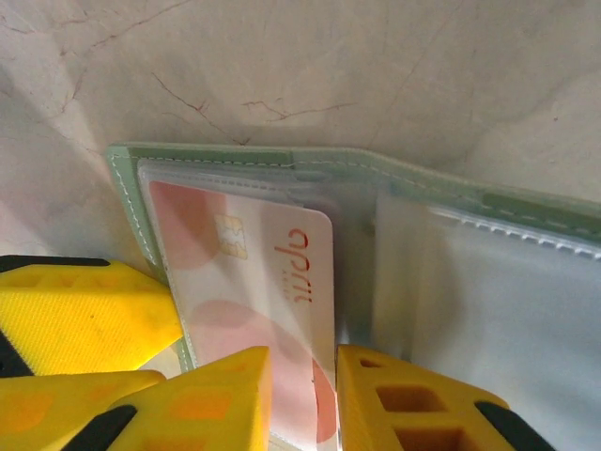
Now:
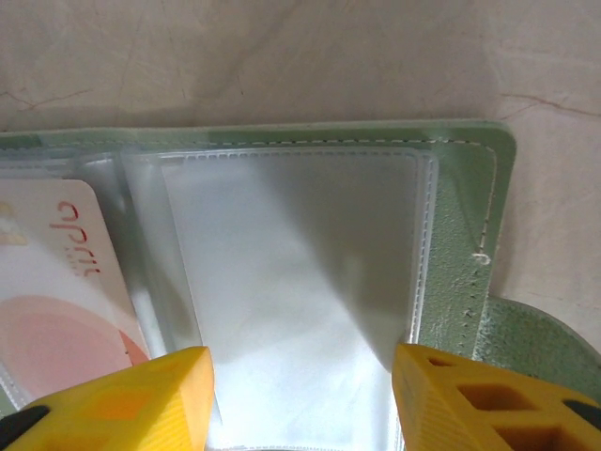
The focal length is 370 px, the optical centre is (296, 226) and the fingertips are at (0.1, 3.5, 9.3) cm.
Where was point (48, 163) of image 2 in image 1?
[293, 185]
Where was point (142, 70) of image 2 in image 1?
[424, 86]
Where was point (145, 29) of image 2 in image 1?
[442, 40]
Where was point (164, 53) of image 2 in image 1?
[460, 67]
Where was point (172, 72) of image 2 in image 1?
[463, 90]
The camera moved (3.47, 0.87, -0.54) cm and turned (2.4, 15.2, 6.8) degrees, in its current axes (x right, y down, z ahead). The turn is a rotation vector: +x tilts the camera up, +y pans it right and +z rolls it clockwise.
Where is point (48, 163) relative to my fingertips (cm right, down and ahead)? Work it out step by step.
Same point in image 1: (293, 185)
Lens distortion: small
With the camera's turn undone = (293, 185) rotated by (-2.4, -15.2, -6.8) degrees = (188, 206)
Disparity in x = 188 - 48 = 140 px
Pixels from centre = 188 - 296 = -108 px
Depth = (focal length * move right - pixels from centre * move ahead) / disparity = (370 * 3.47 - (-108) * (-0.54)) / 140 = (1283.9 - 58.32) / 140 = 1225.58 / 140 = 8.8 cm
Right of the camera = (x - centre x) * depth / focal length = (48 - 296) * 8.8 / 370 = -5.9 cm
Down from the camera = (y - centre y) * depth / focal length = (163 - 226) * 8.8 / 370 = -1.5 cm
From the fingertips = (right, down, depth) - fingertips = (-5.9, -1.5, 8.8) - (0.1, 3.5, 9.3) = (-6.0, -5.0, -0.5) cm
Between the fingers? no
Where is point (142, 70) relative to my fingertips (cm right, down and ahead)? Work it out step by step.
Same point in image 1: (424, 86)
Lens distortion: small
With the camera's turn undone = (424, 86) rotated by (-2.4, -15.2, -6.8) degrees = (305, 102)
Disparity in x = 305 - 142 = 163 px
Pixels from centre = 305 - 296 = 9 px
Depth = (focal length * move right - pixels from centre * move ahead) / disparity = (370 * 3.47 - 9 * (-0.54)) / 163 = (1283.9 - (-4.86)) / 163 = 1288.76 / 163 = 7.9 cm
Right of the camera = (x - centre x) * depth / focal length = (142 - 296) * 7.9 / 370 = -3.3 cm
Down from the camera = (y - centre y) * depth / focal length = (70 - 226) * 7.9 / 370 = -3.3 cm
From the fingertips = (right, down, depth) - fingertips = (-3.3, -3.3, 7.9) - (0.1, 3.5, 9.3) = (-3.4, -6.8, -1.4) cm
Between the fingers? no
